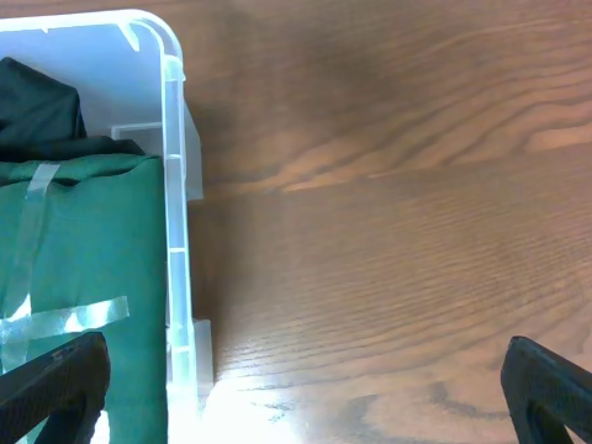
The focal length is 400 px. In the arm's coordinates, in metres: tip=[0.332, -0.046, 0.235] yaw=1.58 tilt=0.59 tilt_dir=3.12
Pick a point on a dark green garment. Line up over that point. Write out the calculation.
Dark green garment: at (101, 250)
Going straight down, the gripper lands at: (299, 309)
Offset right in the image ~ -0.103 m
Offset up in the image ~ 0.036 m
Image right, in the arm's axes = (cos(yaw), sin(yaw)) = (cos(1.58), sin(1.58)) = (-0.009, 1.000)
Image up, in the arm's axes = (-sin(yaw), cos(yaw)) = (-1.000, -0.009)
Move = offset right * image right + offset up * image up = -0.103 * (-0.009, 1.000) + 0.036 * (-1.000, -0.009) = (-0.035, -0.103) m
Goal = tip + move = (0.332, -0.046) + (-0.035, -0.103) = (0.297, -0.149) m
Distance to move = sqrt((-0.035)**2 + (-0.103)**2) = 0.109 m
Lined up already (within 0.02 m)? 0.109 >= 0.02, so no
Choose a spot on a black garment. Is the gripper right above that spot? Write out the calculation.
Black garment: at (21, 105)
Going straight down, the gripper lands at: (299, 309)
Offset right in the image ~ -0.183 m
Offset up in the image ~ 0.133 m
Image right, in the arm's axes = (cos(yaw), sin(yaw)) = (cos(1.58), sin(1.58)) = (-0.009, 1.000)
Image up, in the arm's axes = (-sin(yaw), cos(yaw)) = (-1.000, -0.009)
Move = offset right * image right + offset up * image up = -0.183 * (-0.009, 1.000) + 0.133 * (-1.000, -0.009) = (-0.131, -0.184) m
Goal = tip + move = (0.332, -0.046) + (-0.131, -0.184) = (0.201, -0.230) m
Distance to move = sqrt((-0.131)**2 + (-0.184)**2) = 0.226 m
Lined up (within 0.02 m)? 0.226 >= 0.02, so no
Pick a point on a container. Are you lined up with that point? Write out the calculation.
Container: at (109, 53)
Going straight down, the gripper lands at: (299, 309)
Offset right in the image ~ -0.123 m
Offset up in the image ~ 0.163 m
Image right, in the arm's axes = (cos(yaw), sin(yaw)) = (cos(1.58), sin(1.58)) = (-0.009, 1.000)
Image up, in the arm's axes = (-sin(yaw), cos(yaw)) = (-1.000, -0.009)
Move = offset right * image right + offset up * image up = -0.123 * (-0.009, 1.000) + 0.163 * (-1.000, -0.009) = (-0.162, -0.124) m
Goal = tip + move = (0.332, -0.046) + (-0.162, -0.124) = (0.170, -0.170) m
Distance to move = sqrt((-0.162)**2 + (-0.124)**2) = 0.204 m
Lined up (within 0.02 m)? 0.204 >= 0.02, so no
